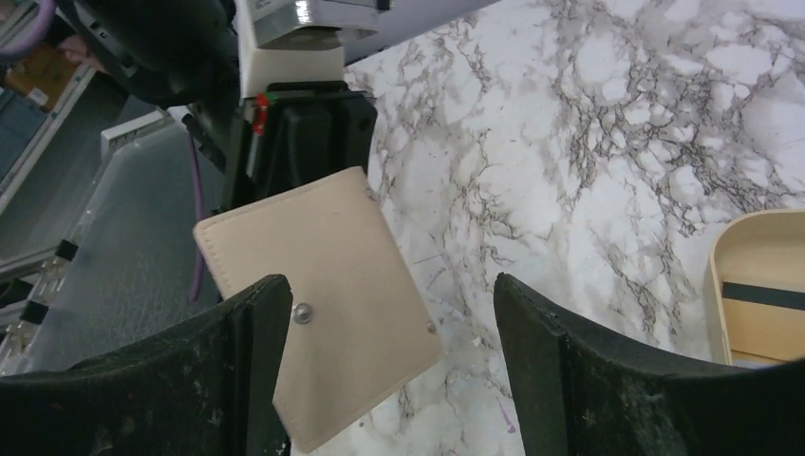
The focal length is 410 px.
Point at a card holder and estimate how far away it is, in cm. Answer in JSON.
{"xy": [311, 235], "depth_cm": 17.9}
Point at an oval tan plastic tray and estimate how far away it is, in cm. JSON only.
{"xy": [756, 266], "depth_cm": 27.8}
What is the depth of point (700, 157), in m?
0.342
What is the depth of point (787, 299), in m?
0.260
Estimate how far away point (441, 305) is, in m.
0.370
